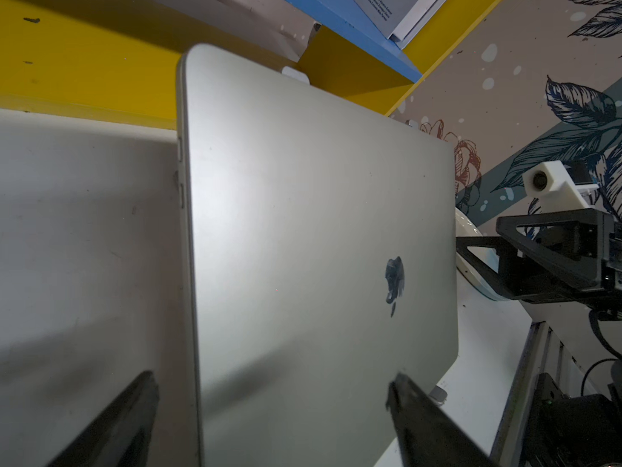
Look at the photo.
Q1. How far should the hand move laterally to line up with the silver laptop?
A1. Estimate: 0.8 in right.

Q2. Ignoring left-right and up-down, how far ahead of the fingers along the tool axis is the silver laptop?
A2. That'd be 2.7 in.

